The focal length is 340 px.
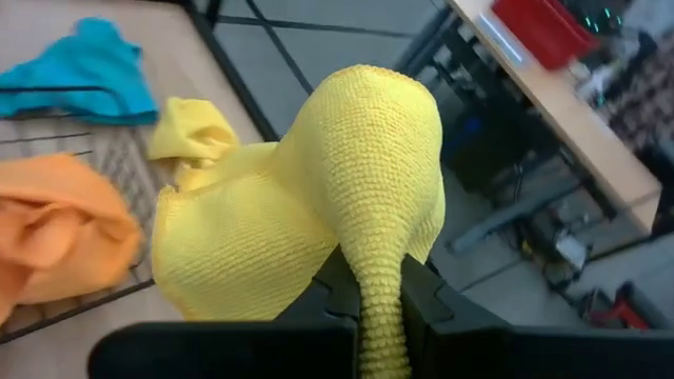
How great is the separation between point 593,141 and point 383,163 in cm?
215.1

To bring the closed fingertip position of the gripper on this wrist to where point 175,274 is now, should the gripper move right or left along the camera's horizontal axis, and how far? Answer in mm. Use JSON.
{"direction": "left", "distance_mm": 69}

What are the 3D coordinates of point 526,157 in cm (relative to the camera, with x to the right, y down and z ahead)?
(120.1, -21.7, 219.2)

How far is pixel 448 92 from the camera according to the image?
2668mm

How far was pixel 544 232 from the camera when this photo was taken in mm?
2493

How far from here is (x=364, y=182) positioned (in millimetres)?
90

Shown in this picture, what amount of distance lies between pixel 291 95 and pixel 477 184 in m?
1.429

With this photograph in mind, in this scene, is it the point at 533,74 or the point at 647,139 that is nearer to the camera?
the point at 533,74

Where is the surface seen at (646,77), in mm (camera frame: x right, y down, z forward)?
(2113, -784, 2336)

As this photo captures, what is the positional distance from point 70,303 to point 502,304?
7.200 ft

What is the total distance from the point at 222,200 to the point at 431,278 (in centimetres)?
8.7

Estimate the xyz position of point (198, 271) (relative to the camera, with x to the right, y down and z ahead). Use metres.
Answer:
(-0.049, 0.028, 0.119)

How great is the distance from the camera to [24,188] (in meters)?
0.300

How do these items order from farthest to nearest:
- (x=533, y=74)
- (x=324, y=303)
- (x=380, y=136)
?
(x=533, y=74) > (x=380, y=136) > (x=324, y=303)

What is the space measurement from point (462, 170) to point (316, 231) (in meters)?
2.521

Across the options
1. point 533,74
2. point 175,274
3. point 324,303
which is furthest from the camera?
point 533,74

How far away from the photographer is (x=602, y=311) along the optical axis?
92.27 inches

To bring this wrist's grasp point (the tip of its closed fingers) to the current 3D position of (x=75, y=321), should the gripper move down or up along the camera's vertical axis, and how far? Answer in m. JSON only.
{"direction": "down", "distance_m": 0.114}

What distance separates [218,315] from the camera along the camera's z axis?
0.125 meters

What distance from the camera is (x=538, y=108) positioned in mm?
1705

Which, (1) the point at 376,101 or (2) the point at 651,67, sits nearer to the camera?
(1) the point at 376,101

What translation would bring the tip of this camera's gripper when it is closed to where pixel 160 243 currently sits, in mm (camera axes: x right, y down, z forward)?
(-76, 1, 16)

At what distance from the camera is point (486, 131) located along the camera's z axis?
89.34 inches

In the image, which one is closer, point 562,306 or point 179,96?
point 179,96

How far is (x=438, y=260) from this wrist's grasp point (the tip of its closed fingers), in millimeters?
1982

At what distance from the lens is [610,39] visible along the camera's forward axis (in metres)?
2.203

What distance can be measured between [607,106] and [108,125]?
316.2cm
